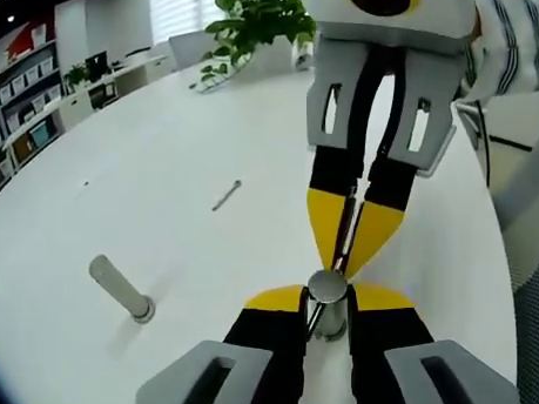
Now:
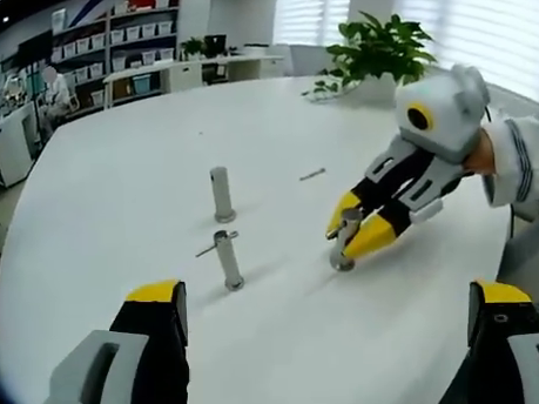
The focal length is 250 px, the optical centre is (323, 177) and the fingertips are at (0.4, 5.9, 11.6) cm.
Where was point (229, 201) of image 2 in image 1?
[136, 291]
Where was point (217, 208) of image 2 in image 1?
[127, 306]
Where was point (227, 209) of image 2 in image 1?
[139, 303]
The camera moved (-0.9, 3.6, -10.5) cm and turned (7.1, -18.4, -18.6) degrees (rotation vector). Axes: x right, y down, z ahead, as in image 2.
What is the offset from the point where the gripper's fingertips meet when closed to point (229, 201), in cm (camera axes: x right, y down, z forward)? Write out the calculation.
Same point in image 1: (136, 291)
Lens distortion: too large to triangulate
Depth by eye ≈ 27.5 cm
Right of the camera ≈ -10.9 cm
Down from the camera ≈ 2.8 cm
Offset = (right, down, depth) − fingertips = (-10.9, 2.8, 27.5) − (0.4, 5.9, 11.6) = (-11.3, -3.1, 15.9) cm
Would the fingertips close on that exact spot? no
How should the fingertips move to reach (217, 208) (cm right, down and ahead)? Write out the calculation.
Same point in image 1: (127, 306)
Lens distortion: too large to triangulate
Depth by eye ≈ 27.0 cm
Right of the camera ≈ -12.2 cm
Down from the camera ≈ 3.6 cm
Offset = (right, down, depth) − fingertips = (-12.2, 3.6, 27.0) − (0.4, 5.9, 11.6) = (-12.6, -2.3, 15.4) cm
Would the fingertips close on that exact spot? no
